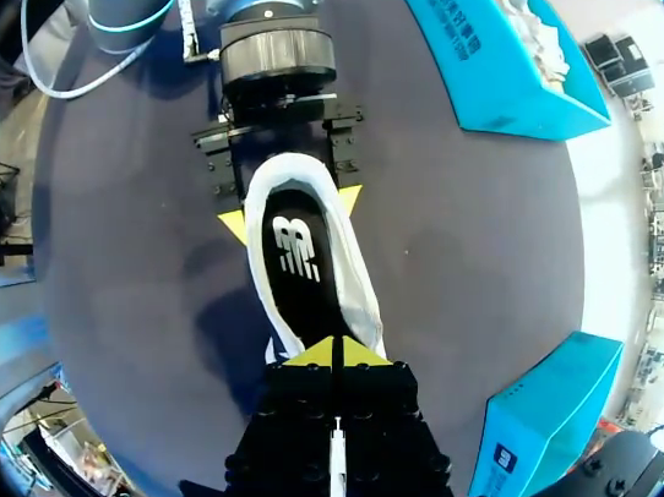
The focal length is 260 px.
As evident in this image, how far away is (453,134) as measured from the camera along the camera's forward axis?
0.28 metres

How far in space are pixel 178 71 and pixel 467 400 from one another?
0.60 meters

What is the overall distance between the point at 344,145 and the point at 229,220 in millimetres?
112

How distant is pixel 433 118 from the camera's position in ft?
0.90

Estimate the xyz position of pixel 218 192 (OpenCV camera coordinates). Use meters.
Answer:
(-0.088, -0.043, 0.184)

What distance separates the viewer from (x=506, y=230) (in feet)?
0.98

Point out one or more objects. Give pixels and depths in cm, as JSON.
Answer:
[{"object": "black insole", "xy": [299, 250], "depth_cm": 21.3}]

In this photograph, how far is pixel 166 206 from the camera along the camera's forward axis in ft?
0.74

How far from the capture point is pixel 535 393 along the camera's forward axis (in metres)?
0.26

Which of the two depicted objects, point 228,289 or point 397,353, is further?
point 397,353

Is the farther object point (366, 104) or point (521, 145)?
point (521, 145)

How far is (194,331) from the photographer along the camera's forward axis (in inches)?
9.15

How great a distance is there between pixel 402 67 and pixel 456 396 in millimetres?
455

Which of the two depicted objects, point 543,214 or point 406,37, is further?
point 543,214

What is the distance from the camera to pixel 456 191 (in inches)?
11.08

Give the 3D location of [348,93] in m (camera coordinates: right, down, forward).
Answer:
(0.018, -0.177, 0.256)

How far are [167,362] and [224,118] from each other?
0.26m

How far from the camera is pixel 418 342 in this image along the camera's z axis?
27.7 cm
